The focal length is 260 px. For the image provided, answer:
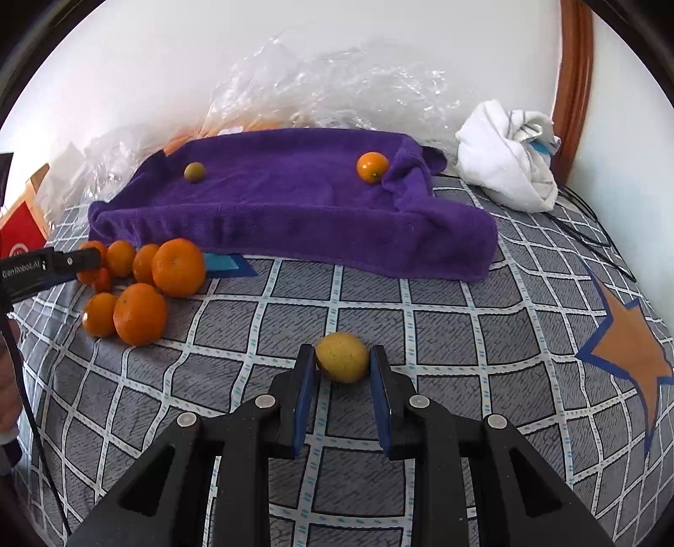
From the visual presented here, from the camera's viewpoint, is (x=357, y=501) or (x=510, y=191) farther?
(x=510, y=191)

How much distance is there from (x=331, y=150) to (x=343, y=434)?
0.309 meters

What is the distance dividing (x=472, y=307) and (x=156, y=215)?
249 mm

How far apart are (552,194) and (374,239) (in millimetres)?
246

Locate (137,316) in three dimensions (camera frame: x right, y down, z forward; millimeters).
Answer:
(-120, 18, 117)

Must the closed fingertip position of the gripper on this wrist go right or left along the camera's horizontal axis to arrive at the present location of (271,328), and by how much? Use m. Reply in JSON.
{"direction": "left", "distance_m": 0.040}

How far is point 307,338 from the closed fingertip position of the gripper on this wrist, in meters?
0.022

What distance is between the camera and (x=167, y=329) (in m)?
0.139

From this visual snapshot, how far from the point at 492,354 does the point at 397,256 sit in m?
0.083

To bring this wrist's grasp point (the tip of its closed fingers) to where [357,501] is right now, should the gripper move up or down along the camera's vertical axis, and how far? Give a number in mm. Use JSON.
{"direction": "down", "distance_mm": 52}

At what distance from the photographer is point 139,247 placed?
19.3cm

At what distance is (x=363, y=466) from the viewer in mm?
92

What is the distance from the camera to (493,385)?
0.374 ft

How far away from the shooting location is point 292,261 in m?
0.176

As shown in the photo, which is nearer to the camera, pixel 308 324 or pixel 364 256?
pixel 308 324

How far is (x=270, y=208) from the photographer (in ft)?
0.523

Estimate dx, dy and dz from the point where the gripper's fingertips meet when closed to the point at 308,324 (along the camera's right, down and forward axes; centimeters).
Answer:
(-2.0, -1.6, 1.3)

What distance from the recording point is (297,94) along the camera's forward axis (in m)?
0.341

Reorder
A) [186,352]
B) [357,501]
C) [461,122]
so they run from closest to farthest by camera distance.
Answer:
[357,501] → [186,352] → [461,122]

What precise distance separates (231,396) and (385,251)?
122mm

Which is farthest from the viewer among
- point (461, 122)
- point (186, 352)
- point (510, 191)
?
point (461, 122)

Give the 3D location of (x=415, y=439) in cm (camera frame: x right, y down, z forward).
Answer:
(2.1, 4.4, 6.3)

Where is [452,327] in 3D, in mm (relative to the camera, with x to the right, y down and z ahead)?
(63, 24, 138)

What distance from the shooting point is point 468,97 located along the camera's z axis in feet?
1.023

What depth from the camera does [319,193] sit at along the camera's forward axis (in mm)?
228

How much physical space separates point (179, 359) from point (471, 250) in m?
0.191

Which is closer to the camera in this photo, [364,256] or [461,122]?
[364,256]
